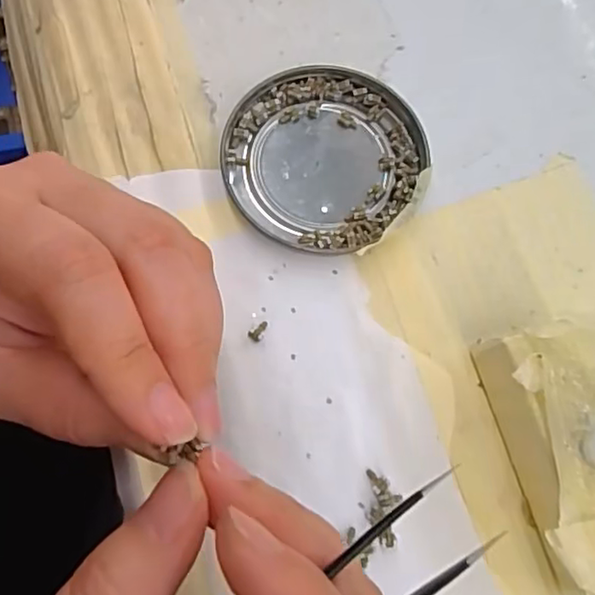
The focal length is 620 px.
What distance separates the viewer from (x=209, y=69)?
25.4 centimetres

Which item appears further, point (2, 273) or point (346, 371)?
point (346, 371)

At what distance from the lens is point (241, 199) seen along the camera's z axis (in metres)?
0.240

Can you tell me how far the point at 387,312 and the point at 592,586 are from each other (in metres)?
0.100

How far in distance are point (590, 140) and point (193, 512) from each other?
217mm

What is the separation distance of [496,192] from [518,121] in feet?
0.117

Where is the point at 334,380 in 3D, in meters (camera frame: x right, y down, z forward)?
(0.012, 0.028, 0.228)

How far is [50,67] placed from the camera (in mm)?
247

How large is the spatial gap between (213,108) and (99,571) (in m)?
0.180

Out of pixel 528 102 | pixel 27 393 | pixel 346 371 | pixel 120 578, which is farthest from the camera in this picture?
pixel 528 102

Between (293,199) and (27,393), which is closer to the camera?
(27,393)

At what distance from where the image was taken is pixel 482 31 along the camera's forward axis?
268 millimetres

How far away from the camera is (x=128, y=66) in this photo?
9.70 inches

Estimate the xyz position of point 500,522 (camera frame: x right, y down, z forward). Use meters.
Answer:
(0.066, 0.072, 0.220)

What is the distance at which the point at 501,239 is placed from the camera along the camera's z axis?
0.807 feet

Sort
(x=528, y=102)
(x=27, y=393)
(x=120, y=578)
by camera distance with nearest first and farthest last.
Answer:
1. (x=120, y=578)
2. (x=27, y=393)
3. (x=528, y=102)

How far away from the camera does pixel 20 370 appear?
15.9cm

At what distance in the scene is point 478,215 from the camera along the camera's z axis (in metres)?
0.247

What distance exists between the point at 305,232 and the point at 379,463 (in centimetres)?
8.6

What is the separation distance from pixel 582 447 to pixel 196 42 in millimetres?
209

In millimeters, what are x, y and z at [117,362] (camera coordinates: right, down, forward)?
(-39, 13, 134)

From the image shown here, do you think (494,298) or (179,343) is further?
(494,298)

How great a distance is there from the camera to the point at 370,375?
0.229 meters
